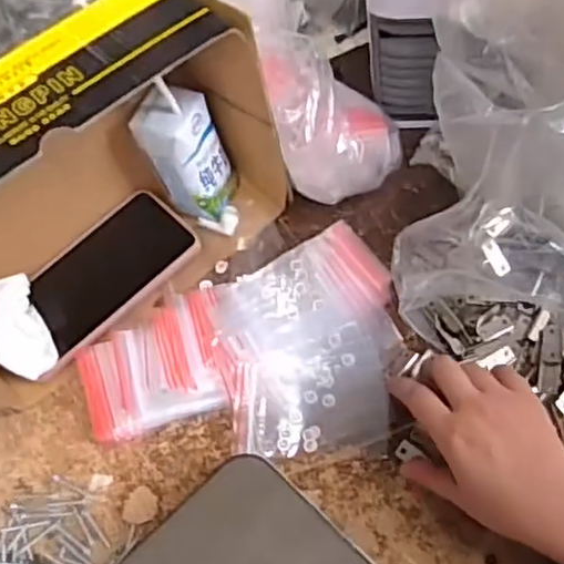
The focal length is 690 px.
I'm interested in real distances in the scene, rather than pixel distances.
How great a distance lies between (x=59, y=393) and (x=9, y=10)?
288 millimetres

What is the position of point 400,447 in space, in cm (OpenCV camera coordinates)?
(8.6, 11.9, 48.3)

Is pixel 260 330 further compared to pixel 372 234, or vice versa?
pixel 372 234

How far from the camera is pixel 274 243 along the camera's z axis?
0.593 m

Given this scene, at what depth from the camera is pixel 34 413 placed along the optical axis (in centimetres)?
54.6

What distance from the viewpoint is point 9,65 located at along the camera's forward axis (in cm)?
47.1

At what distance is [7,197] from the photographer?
0.545 m

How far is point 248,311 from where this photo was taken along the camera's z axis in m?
0.543

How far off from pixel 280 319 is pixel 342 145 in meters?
0.139

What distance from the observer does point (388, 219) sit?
59.6cm

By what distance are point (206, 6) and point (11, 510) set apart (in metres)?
0.368

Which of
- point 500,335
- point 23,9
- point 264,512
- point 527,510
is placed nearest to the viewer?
point 527,510

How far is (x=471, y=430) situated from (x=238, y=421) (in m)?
0.175

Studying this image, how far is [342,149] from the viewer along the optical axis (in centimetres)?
52.6

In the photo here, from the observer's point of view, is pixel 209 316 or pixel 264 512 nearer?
pixel 264 512

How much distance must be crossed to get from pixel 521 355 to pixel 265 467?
8.17 inches

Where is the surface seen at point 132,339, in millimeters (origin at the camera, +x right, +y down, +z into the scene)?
(-109, 45, 540)

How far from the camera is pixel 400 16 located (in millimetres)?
539

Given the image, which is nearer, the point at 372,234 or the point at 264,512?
the point at 264,512

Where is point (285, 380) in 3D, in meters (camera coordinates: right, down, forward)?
(0.004, 0.074, 0.513)

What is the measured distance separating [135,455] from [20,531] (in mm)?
88

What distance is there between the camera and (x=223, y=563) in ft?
1.386

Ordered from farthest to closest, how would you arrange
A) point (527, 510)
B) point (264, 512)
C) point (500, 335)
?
point (500, 335)
point (264, 512)
point (527, 510)
